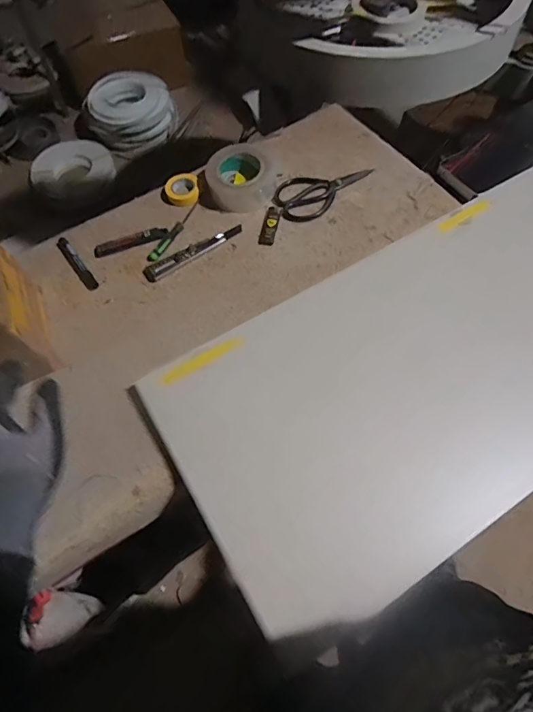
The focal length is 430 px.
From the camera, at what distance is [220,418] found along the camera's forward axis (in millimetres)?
596

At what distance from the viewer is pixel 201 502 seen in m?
0.530

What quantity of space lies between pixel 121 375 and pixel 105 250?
0.813 feet

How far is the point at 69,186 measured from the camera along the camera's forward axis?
214.1cm

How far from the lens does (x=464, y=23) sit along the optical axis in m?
1.043

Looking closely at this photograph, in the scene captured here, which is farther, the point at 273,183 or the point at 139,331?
the point at 273,183

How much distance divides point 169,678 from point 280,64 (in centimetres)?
163.5

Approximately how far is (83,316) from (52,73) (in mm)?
2283

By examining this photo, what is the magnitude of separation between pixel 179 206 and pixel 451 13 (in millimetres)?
870

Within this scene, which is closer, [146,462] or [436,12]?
[146,462]

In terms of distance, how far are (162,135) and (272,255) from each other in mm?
1844

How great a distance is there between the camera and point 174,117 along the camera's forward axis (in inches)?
87.27

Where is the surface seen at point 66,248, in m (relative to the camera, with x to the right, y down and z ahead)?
(-0.353, -0.189, 0.757)

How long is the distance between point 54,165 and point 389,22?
174.0cm

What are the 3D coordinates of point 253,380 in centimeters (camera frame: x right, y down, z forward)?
(-1.9, 3.5, 62.9)

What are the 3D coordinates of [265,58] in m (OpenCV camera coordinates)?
(-0.002, -0.693, 1.000)

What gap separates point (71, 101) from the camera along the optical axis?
2.372 metres

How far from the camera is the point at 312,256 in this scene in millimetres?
720

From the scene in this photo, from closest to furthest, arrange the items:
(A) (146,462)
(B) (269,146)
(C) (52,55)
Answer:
(A) (146,462)
(B) (269,146)
(C) (52,55)

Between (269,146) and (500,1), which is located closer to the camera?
(269,146)

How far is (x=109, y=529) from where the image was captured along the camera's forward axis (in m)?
0.553

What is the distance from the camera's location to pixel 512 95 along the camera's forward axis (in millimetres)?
1166

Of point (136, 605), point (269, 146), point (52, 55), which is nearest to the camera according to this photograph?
point (269, 146)
